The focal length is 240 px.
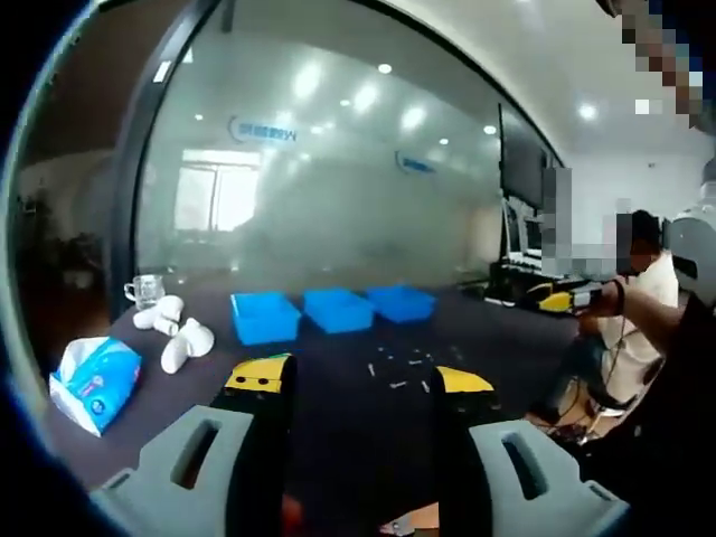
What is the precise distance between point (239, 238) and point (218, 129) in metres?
0.368

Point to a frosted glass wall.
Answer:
(336, 191)

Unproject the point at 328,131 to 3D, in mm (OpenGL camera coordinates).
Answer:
(-128, 452, -748)

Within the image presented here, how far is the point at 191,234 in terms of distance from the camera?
0.574 metres

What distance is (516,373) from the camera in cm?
30.2

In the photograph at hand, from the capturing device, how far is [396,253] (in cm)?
97.0

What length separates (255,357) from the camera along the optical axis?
33.3cm

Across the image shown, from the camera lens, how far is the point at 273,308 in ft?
1.682

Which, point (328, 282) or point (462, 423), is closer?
point (462, 423)

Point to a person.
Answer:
[638,324]

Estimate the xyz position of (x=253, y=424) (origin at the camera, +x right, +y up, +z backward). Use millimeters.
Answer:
(-33, -49, -52)

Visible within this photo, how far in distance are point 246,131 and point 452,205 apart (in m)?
0.976

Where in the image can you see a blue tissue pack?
(91, 380)

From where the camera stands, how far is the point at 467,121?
1.132 metres

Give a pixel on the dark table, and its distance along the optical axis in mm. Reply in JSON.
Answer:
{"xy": [358, 403], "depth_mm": 255}

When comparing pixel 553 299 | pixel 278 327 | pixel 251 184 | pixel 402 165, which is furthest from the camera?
pixel 402 165

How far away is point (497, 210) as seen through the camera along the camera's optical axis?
137.0 centimetres

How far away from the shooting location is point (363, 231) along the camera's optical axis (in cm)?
87.6

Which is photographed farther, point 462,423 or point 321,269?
point 321,269

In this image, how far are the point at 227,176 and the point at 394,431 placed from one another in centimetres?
74.6

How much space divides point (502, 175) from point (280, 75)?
0.875 metres
